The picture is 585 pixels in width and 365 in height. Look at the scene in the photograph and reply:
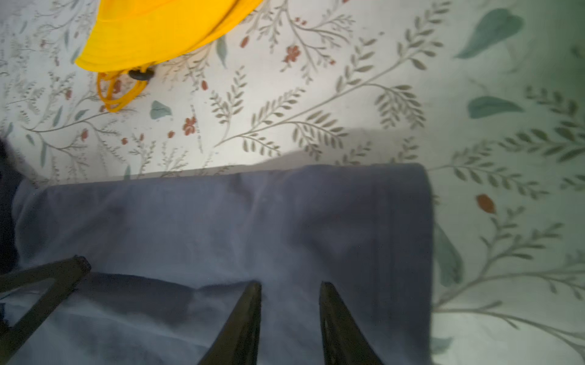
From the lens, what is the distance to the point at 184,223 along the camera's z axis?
0.559ft

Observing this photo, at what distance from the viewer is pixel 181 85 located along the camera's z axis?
7.76 inches

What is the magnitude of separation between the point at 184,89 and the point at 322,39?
0.440ft

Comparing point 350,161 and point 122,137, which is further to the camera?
point 122,137

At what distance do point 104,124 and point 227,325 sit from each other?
11.05 inches

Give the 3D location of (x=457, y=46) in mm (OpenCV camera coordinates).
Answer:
(98, -72, 119)

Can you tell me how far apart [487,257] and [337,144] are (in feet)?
0.324

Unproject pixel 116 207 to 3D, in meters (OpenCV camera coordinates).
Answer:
(-0.177, 0.027, 0.208)

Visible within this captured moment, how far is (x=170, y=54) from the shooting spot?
18.8cm

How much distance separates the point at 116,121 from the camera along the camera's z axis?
0.230 m

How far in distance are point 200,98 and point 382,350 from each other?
22.1cm

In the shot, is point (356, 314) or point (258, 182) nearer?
point (356, 314)

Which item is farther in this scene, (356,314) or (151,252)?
(151,252)

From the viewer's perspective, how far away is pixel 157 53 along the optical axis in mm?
190

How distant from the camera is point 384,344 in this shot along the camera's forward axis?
0.382ft

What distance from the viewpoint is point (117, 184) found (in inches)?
8.30

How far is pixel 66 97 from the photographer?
0.277m

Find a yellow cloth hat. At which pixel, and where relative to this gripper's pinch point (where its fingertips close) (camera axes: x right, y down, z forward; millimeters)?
[158, 28], offset (-123, -182, 95)
